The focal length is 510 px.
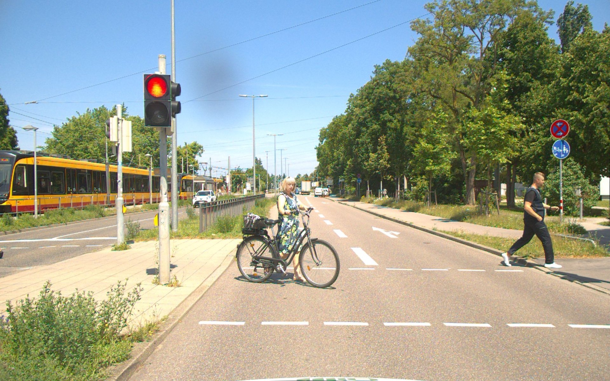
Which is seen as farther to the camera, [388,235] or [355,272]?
[388,235]

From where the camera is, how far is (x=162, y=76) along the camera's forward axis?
24.2 ft

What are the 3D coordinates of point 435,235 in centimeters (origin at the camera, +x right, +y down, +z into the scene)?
(424, 154, 1736)

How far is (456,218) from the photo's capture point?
23.6 m

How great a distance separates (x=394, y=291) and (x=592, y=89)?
25.6 m

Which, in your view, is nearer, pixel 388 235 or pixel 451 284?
pixel 451 284

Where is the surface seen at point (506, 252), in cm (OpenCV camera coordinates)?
(400, 127, 1045)

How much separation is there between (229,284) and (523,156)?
28.4 meters

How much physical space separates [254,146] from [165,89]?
34327mm

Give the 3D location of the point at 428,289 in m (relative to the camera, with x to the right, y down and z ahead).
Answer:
(1.81, 1.49, 7.84)

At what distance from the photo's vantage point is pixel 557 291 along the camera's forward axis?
7.86 m

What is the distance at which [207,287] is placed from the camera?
775 centimetres

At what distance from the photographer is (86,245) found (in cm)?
1468

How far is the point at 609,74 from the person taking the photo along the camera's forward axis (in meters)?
27.3

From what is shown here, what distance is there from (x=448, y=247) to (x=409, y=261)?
307 cm

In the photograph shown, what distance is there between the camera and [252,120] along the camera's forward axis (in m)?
41.5

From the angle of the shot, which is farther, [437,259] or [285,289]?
[437,259]

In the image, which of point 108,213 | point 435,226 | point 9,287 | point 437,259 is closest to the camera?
point 9,287

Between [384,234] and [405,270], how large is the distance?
308 inches

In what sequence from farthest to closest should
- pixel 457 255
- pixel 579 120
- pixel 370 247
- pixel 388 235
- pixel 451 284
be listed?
pixel 579 120 → pixel 388 235 → pixel 370 247 → pixel 457 255 → pixel 451 284

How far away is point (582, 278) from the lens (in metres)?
8.83

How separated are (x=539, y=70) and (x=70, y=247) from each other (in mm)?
33411

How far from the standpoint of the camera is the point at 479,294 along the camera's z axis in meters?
7.52
